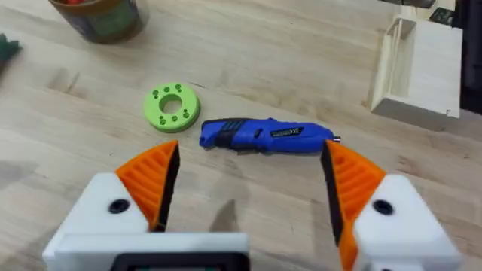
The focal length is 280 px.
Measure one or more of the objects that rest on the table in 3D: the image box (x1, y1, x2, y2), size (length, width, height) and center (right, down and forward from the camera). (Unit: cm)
blue electric screwdriver: [200, 118, 340, 154], [20.3, 4.6, 4.5], [4.1, 0.5, 42.9] cm
white wooden box: [368, 14, 462, 130], [18.8, 11.6, 5.3], [30.1, -11.0, 47.2] cm
green plastic ring: [144, 83, 200, 132], [8.8, 8.6, 2.2], [-11.4, -4.4, 46.2] cm

